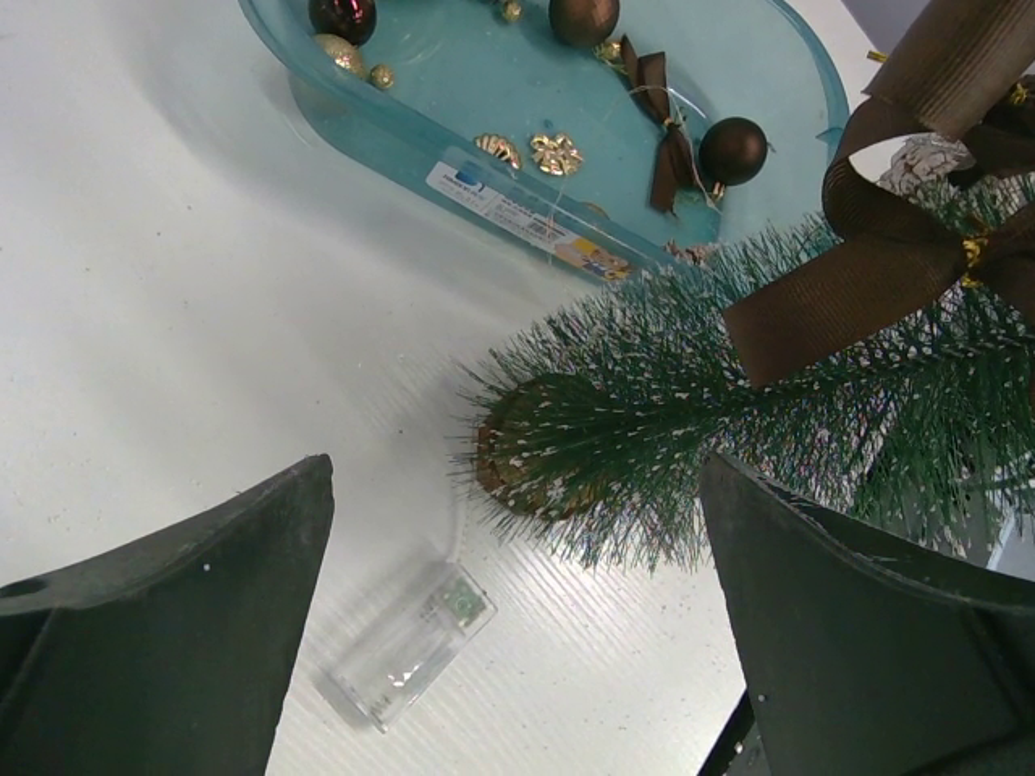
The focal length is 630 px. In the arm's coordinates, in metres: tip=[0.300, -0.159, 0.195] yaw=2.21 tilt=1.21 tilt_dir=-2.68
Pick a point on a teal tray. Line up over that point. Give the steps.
Teal tray: at (476, 73)
Going straight down, the gripper lands at: (369, 527)
Gap right in the image ≈ 0.050 m
Gap up in the image ≈ 0.288 m
Image right, in the arm's axes = (cos(yaw), sin(yaw)) = (cos(2.21), sin(2.21)) = (-0.597, 0.803)
Image up, in the arm's axes = (-sin(yaw), cos(yaw)) = (-0.803, -0.597)
Move = gap right · image right + gap up · image up = 0.050 · (-0.597, 0.803) + 0.288 · (-0.803, -0.597) = (-0.261, -0.132) m
Target = tip + move = (0.300, -0.159) + (-0.261, -0.132) = (0.039, -0.291) m
Distance to move = √((-0.261)² + (-0.132)²) = 0.292 m
Already lined up (within 0.02 m)? 0.292 ≥ 0.02, so no
